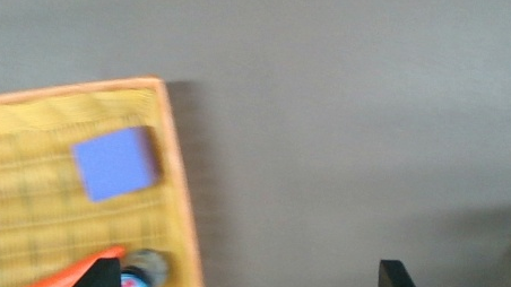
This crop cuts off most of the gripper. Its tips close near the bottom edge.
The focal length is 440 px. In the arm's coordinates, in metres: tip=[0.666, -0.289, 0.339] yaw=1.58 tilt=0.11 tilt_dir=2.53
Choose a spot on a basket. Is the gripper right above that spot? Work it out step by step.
Basket: at (3, 214)
Spot straight below the gripper: (249, 175)
Error right in the picture ≈ -0.275 m
Error up in the picture ≈ -0.034 m
Picture right, in the arm's axes = (cos(yaw), sin(yaw)) = (cos(1.58), sin(1.58)) = (-0.009, 1.000)
Picture up, in the arm's axes = (-sin(yaw), cos(yaw)) = (-1.000, -0.009)
Move = error right × picture right + error up × picture up = -0.275 × (-0.009, 1.000) + (-0.034) × (-1.000, -0.009) = (0.036, -0.275) m
Goal = tip + move = (0.666, -0.289) + (0.036, -0.275) = (0.702, -0.564) m
Length of the move = √(0.036² + (-0.275)²) = 0.277 m
Lined up (within 0.02 m)? 0.277 ≥ 0.02, so no
